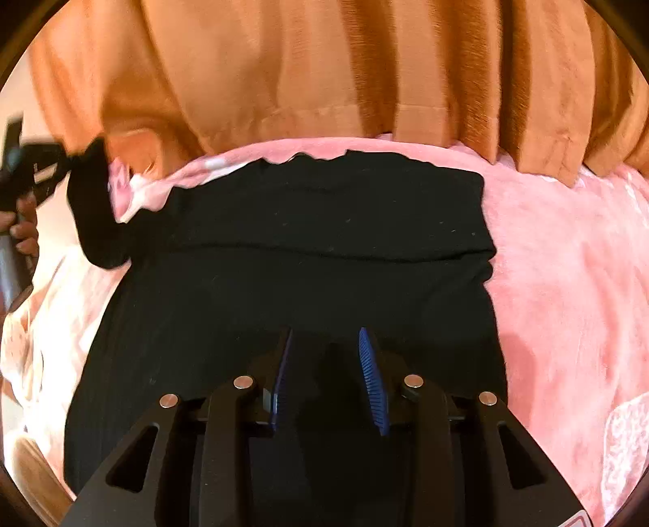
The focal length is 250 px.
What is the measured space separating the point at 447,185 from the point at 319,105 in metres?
0.20

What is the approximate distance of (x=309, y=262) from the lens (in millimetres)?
186

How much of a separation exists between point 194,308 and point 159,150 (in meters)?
0.32

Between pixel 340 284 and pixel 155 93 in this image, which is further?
pixel 155 93

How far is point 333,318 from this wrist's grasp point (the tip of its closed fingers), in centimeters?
3.1

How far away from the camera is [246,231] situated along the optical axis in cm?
21.6

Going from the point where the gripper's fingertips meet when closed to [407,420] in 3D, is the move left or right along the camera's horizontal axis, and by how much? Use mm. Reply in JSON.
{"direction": "right", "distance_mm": 24}

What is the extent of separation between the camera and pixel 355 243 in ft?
0.63

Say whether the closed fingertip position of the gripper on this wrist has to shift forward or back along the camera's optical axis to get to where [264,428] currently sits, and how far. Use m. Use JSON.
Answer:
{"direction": "back", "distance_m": 0.066}

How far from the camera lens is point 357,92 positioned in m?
0.26

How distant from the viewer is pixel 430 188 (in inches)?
8.72

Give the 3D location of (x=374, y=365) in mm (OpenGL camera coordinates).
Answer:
(18, -38, -89)

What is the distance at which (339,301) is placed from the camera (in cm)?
16.6

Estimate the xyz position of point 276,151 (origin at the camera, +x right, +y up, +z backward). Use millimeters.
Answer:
(-72, 163, -327)

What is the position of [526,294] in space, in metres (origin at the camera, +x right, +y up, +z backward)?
(0.162, -0.023, -0.154)

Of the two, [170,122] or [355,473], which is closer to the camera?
[355,473]

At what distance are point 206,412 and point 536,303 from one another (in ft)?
0.74

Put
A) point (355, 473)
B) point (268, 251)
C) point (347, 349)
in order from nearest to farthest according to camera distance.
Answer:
1. point (355, 473)
2. point (347, 349)
3. point (268, 251)

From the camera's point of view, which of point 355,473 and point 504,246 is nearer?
point 355,473

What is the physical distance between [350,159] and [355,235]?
5.21 inches

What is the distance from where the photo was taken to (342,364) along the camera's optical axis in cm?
14.1

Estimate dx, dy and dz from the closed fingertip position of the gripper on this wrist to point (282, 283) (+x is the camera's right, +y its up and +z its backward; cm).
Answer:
(-3.3, 2.4, -4.9)

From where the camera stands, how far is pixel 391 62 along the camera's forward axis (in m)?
0.23

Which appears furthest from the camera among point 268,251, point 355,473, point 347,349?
point 268,251

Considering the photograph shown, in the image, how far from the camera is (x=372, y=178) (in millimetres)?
243

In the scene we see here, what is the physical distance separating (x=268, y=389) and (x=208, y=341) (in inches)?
4.07

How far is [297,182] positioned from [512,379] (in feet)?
0.88
